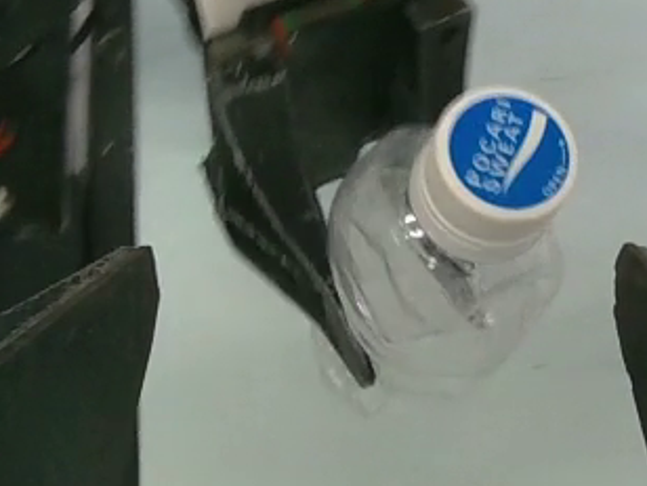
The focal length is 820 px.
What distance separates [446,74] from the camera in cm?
26.5

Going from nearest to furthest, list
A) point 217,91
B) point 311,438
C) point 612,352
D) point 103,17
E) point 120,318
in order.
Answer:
point 120,318, point 217,91, point 311,438, point 612,352, point 103,17

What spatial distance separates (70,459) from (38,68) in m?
0.453

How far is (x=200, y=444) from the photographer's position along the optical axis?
1.524 ft

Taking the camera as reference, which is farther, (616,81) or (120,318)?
(616,81)

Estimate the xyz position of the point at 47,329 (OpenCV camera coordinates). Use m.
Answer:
(-0.034, 0.010, 0.106)

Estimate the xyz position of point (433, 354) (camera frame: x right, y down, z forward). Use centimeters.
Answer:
(2.9, 2.9, 21.5)

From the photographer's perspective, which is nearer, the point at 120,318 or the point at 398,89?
the point at 120,318

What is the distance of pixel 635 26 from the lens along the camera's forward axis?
2.195 ft

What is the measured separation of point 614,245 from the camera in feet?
1.819

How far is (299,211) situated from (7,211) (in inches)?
12.15

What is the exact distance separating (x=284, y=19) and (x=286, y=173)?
47mm

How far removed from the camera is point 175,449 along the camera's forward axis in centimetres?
46.3

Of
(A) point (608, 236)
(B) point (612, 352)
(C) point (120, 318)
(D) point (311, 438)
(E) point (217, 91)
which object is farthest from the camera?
(A) point (608, 236)

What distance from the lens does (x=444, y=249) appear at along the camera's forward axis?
0.562 ft

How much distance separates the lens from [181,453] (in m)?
0.462

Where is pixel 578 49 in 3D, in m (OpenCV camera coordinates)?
(0.208, -0.158, 0.647)

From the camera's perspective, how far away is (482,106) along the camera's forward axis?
16.1 cm

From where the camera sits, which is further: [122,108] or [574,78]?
[574,78]

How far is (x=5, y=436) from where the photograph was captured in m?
0.096

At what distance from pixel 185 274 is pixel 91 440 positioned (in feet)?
1.303

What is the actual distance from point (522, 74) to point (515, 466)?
0.304 m

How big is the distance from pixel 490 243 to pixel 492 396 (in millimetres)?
349
